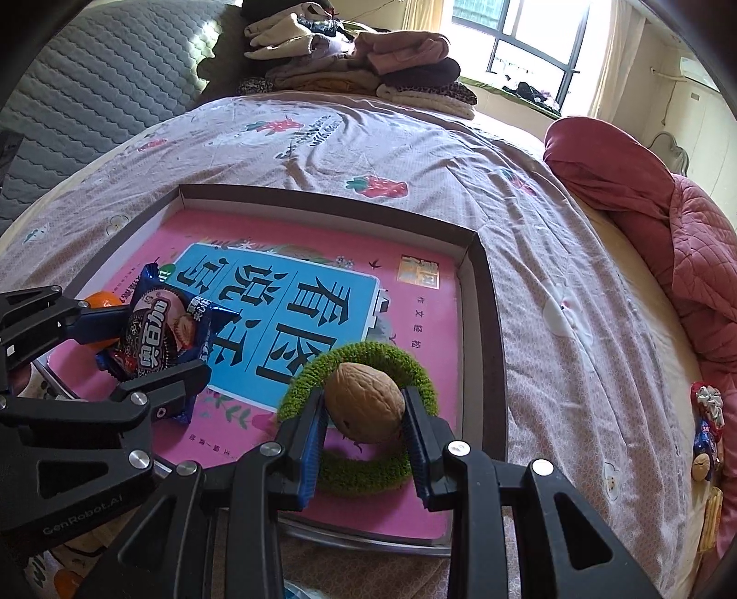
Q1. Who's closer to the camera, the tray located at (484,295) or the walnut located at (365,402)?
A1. The nearer one is the walnut.

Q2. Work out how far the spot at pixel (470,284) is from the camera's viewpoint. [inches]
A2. About 7.9 in.

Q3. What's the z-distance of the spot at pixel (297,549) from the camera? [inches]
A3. The spot at pixel (297,549) sits about 3.6 in away.

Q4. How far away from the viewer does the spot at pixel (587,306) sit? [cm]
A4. That's 22.8 cm.

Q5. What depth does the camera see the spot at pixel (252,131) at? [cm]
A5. The depth is 39.1 cm.

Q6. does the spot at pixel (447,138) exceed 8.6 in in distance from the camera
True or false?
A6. True

